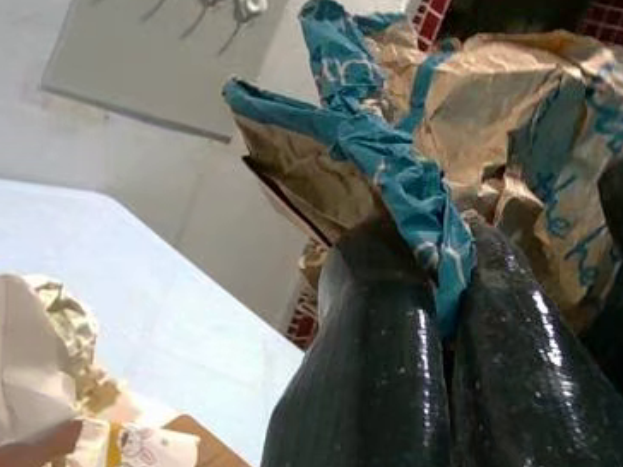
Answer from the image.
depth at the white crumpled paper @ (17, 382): 0.300 meters
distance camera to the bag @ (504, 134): 0.121 meters
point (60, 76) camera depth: 0.850 meters
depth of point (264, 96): 0.104 meters
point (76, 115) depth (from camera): 0.881 meters
